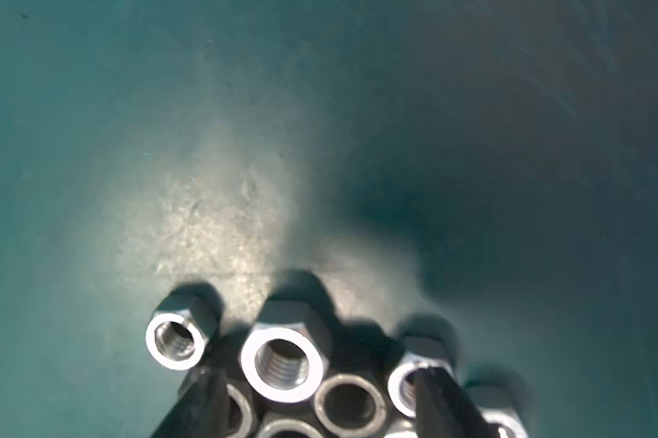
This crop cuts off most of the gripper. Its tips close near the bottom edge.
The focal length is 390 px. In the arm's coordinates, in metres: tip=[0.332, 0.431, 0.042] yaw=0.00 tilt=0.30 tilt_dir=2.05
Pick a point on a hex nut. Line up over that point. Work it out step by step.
Hex nut: pixel (287, 348)
Spot straight below the gripper: (320, 366)
Gap right in the image ≈ -0.011 m
Gap up in the image ≈ 0.000 m
Image right, in the arm's axes = (cos(yaw), sin(yaw)) = (cos(0.00), sin(0.00)) = (1.000, 0.000)
Image up, in the arm's axes = (-sin(yaw), cos(yaw)) = (0.000, 1.000)
Move = gap right × image right + gap up × image up = -0.011 × (1.000, 0.000) + 0.000 × (0.000, 1.000) = (-0.011, 0.000) m
Goal = tip + move = (0.332, 0.431) + (-0.011, 0.000) = (0.321, 0.431) m
Distance to move = √((-0.011)² + 0.000²) = 0.011 m
Already lined up (within 0.02 m)? 0.011 < 0.02, so yes
